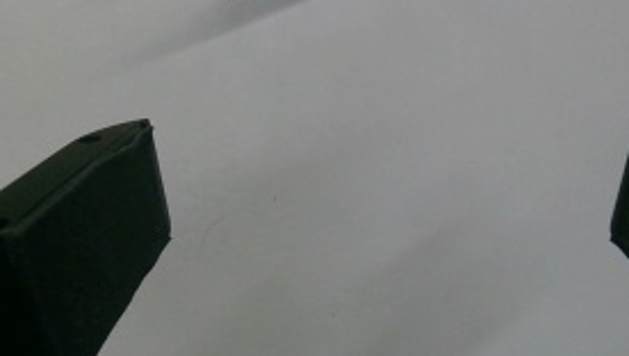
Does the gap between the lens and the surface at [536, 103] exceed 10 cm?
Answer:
Yes
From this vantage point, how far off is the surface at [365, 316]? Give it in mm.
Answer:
172 mm
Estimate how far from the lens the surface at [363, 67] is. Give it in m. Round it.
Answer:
0.24 m
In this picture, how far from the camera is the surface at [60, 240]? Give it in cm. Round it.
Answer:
7 cm
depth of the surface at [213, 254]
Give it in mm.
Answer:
189 mm
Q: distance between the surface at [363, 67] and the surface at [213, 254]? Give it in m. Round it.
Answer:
0.12 m
